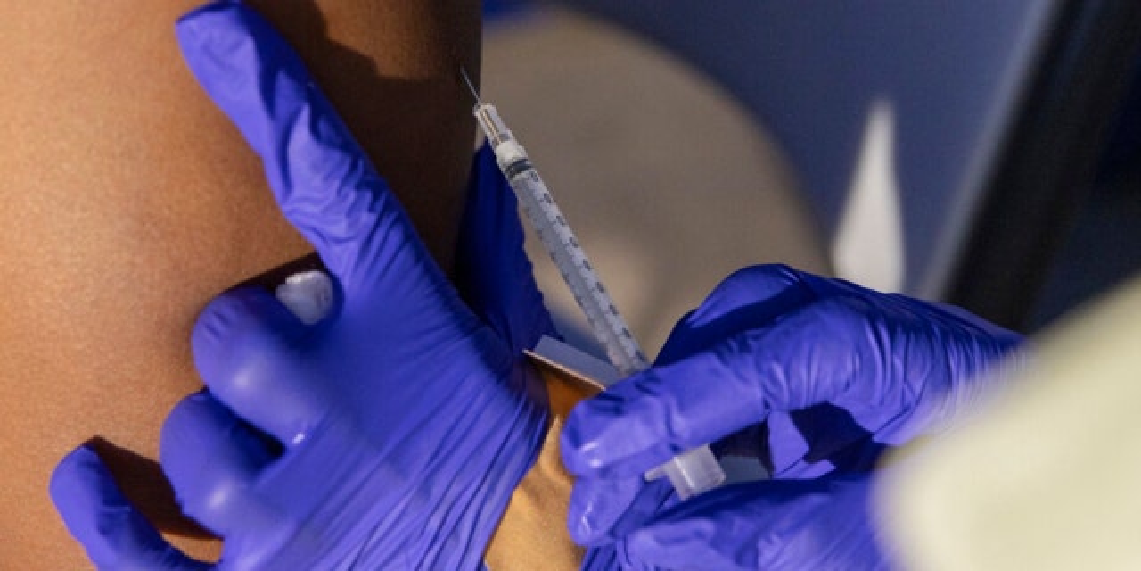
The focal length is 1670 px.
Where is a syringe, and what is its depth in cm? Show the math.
Location: (585, 288)
Edge pixels: (460, 70), (703, 491)
Size in the image = √((703 − 460)² + (491 − 70)²) = 486 px
Physical size ≈ 11.5 cm
Distance = focal length × physical size ÷ size in the image = 1670 × 11.5 ÷ 486 = 39.5 cm
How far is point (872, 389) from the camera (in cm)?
38.0
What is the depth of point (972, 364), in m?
0.394
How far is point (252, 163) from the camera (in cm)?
33.5
